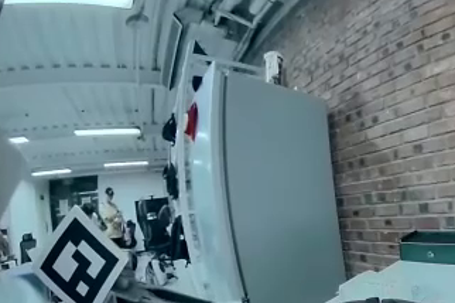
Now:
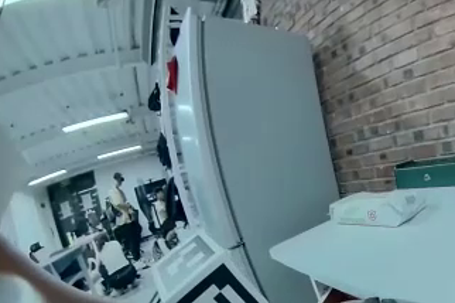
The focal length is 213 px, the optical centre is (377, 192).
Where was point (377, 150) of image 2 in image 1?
[383, 216]
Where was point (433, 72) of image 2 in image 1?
[441, 151]
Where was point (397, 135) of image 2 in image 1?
[403, 204]
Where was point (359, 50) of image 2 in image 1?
[372, 119]
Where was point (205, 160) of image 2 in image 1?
[218, 213]
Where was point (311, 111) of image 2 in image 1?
[322, 171]
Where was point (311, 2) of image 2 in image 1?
[330, 62]
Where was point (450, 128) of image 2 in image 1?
[454, 204]
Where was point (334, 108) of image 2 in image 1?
[344, 169]
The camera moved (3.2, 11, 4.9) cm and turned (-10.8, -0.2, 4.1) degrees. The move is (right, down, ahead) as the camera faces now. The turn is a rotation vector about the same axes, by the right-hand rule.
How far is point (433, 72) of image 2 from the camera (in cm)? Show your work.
Same point in image 1: (441, 151)
Lens distortion: too large to triangulate
Depth ≈ 70.7 cm
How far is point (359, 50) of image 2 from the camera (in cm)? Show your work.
Same point in image 1: (372, 119)
Lens distortion: too large to triangulate
Depth ≈ 85.0 cm
